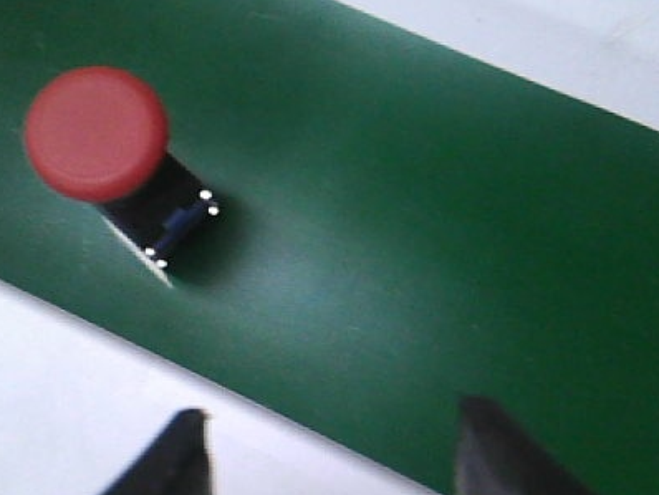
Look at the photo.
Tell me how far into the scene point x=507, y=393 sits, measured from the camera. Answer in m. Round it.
Approximately 0.27m.
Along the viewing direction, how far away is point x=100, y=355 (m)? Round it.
0.35m or so.
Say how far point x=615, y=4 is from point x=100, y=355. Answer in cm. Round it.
About 29cm apart.
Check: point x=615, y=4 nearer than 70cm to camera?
yes
